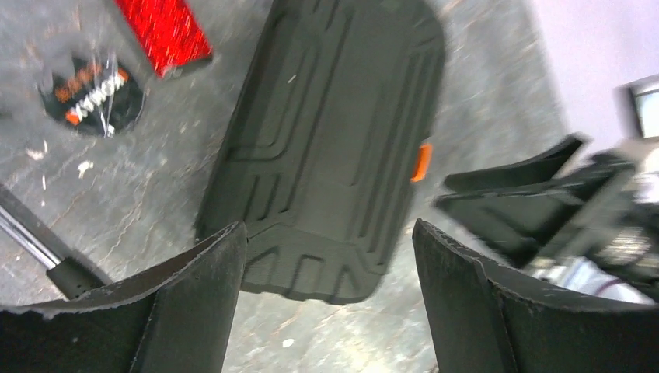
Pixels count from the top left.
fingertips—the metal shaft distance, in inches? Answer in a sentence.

The metal shaft sits 7.7 inches from the gripper's fingertips.

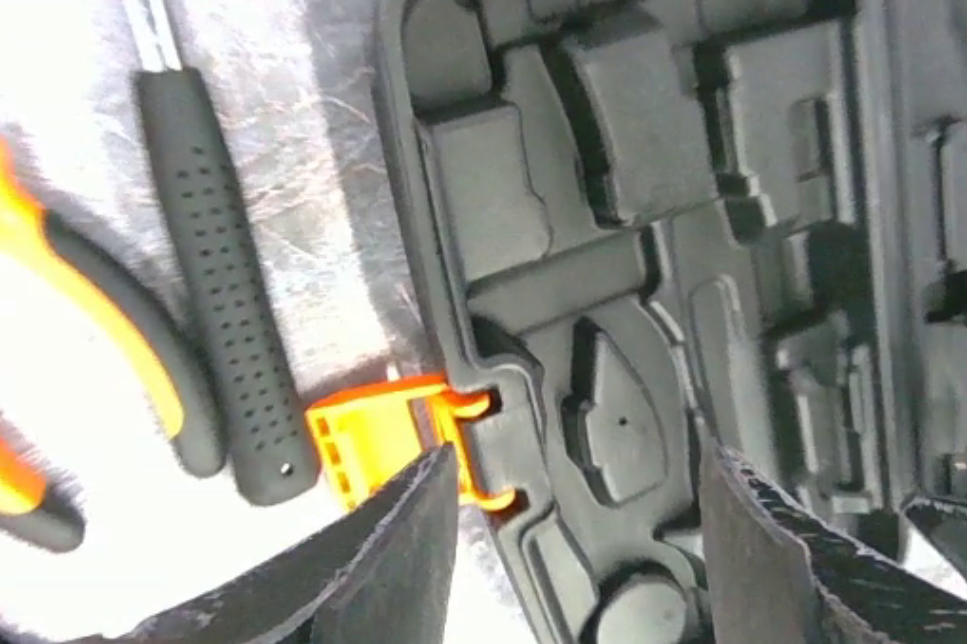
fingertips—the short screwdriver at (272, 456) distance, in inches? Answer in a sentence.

The short screwdriver sits 3.9 inches from the gripper's fingertips.

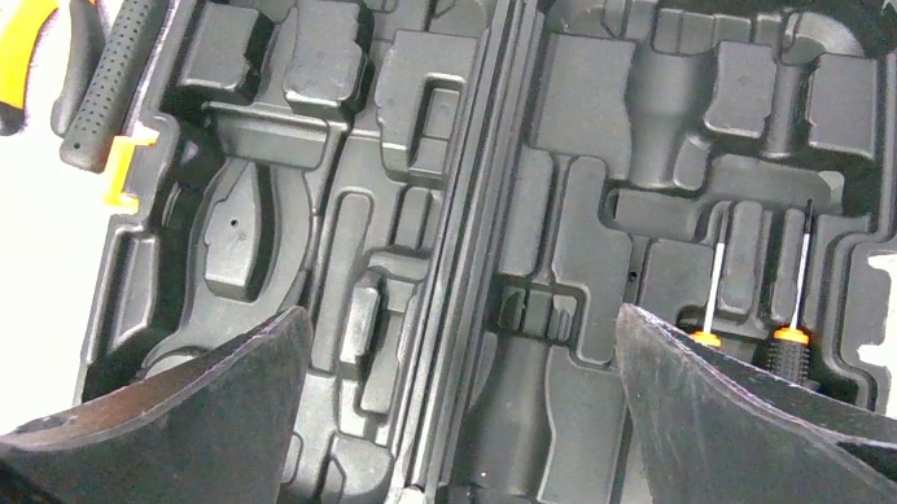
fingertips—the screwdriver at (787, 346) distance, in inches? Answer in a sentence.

The screwdriver at (787, 346) sits 5.0 inches from the gripper's fingertips.

